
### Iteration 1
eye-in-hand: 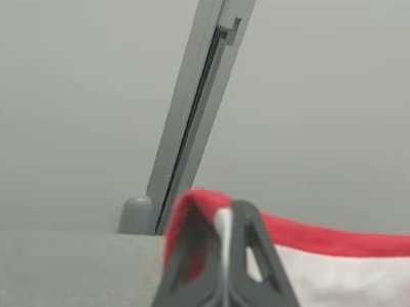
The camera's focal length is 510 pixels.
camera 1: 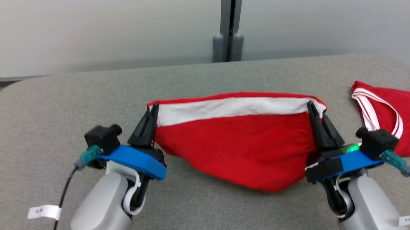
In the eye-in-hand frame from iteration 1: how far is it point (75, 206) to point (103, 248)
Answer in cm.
33.3 cm

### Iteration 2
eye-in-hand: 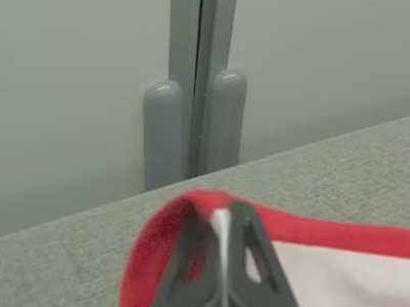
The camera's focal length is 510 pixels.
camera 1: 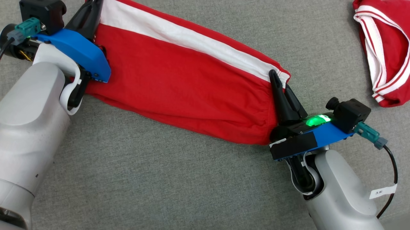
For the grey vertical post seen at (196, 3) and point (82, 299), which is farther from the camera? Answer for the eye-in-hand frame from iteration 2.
The grey vertical post seen at (196, 3)
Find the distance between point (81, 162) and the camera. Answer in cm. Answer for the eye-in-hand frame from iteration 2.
47.7 cm
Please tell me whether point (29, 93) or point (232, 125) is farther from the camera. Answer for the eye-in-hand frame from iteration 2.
Point (232, 125)
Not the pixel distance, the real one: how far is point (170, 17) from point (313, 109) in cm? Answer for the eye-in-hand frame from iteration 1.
24.1 cm
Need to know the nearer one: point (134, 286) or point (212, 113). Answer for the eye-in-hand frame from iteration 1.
Point (134, 286)
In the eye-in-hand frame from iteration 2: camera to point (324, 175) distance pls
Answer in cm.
22.7 cm
